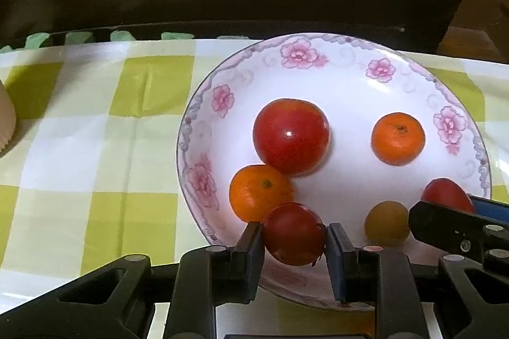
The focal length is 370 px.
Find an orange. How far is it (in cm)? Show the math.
Location: (397, 138)
Opposite edges: (378, 158), (417, 119)
Apparent size = √((417 - 378)² + (158 - 119)²) = 55 px
True size ≈ 3.4 cm
Distance = focal length · true size / apparent size = 370 · 3.4 / 55 = 22.9 cm
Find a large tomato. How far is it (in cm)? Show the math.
Location: (291, 137)
Opposite edges: (291, 99), (291, 176)
Apparent size = 176 - 99 = 77 px
True size ≈ 4.2 cm
Distance = focal length · true size / apparent size = 370 · 4.2 / 77 = 20.2 cm
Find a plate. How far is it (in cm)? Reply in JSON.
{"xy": [458, 108], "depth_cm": 23.2}
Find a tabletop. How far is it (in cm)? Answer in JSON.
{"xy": [66, 169], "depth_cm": 20.6}
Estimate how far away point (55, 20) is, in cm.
26.8
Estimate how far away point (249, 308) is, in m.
0.18
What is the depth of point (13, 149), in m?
0.20
